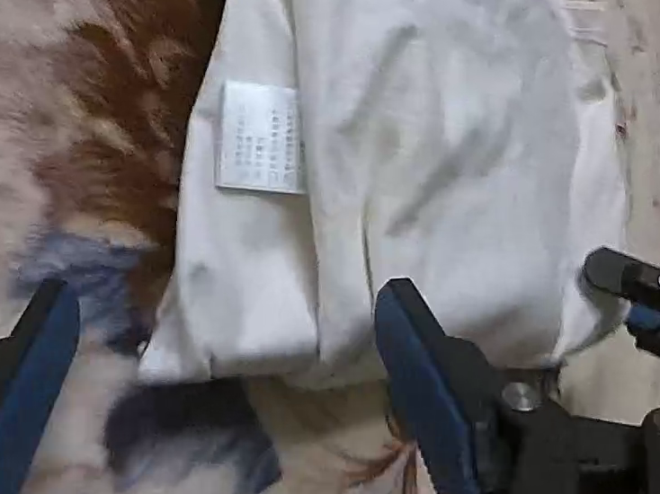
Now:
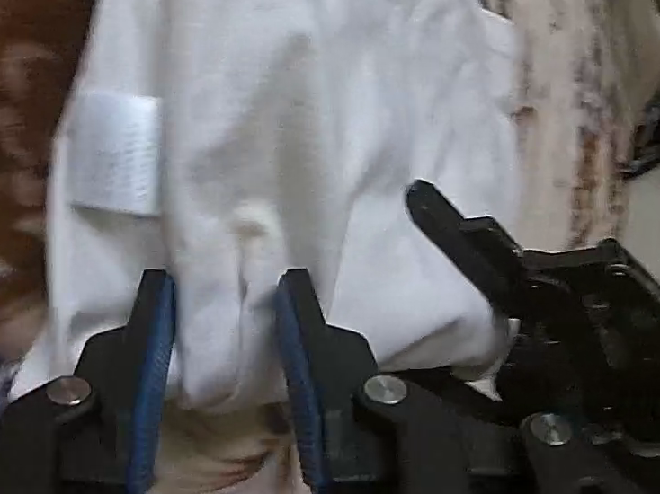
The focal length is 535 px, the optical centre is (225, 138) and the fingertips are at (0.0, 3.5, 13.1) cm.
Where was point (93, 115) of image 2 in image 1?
[236, 103]
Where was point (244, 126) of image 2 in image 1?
[362, 109]
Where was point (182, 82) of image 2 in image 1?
[315, 71]
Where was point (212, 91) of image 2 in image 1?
[340, 77]
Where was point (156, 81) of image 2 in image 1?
[289, 73]
